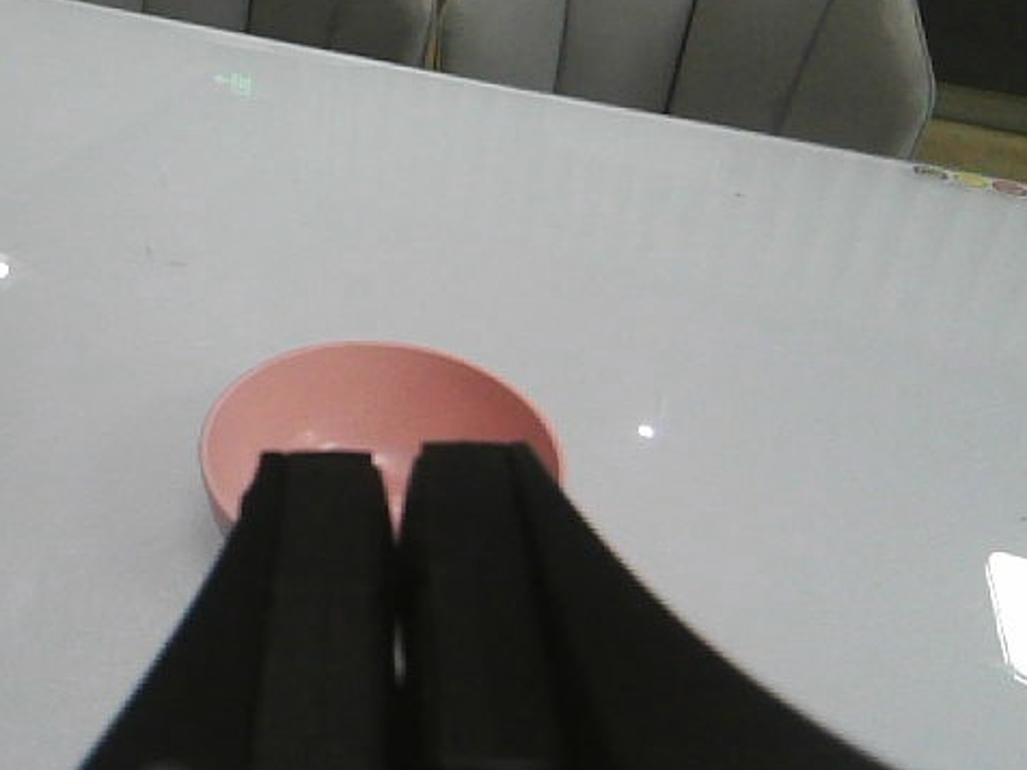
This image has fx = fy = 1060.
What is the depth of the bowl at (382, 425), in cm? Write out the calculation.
Real size ≈ 13.6 cm
Edge pixels: (204, 431), (557, 439)
Size in pixels = √((557 - 204)² + (439 - 431)²) = 353 px
Distance = focal length × real size / size in pixels = 1060 × 13.6 / 353 = 40.8 cm
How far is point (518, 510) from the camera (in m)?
0.10
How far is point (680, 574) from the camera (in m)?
0.43
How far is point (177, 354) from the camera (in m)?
0.53
